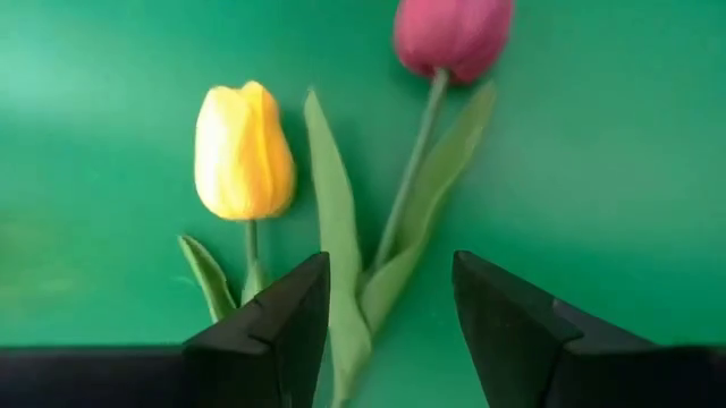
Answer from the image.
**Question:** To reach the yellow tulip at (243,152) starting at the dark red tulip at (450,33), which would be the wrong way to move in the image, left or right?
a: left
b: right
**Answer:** b

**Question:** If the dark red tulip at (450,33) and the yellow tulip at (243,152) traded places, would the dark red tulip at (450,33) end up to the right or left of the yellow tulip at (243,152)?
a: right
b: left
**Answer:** b

